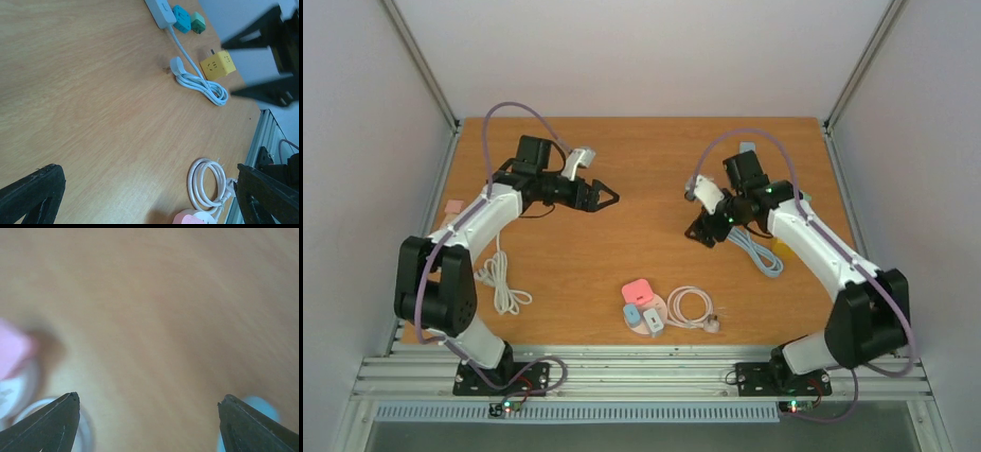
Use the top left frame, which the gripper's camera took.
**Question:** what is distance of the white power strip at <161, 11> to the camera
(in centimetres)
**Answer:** 40.0 cm

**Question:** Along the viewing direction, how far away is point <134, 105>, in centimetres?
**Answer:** 31.3 cm

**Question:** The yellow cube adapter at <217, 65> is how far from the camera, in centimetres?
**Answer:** 45.3 cm

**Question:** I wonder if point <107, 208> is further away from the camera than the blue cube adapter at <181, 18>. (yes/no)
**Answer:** no

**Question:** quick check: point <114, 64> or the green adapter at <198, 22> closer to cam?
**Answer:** point <114, 64>

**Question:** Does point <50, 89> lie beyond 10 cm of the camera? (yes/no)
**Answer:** yes

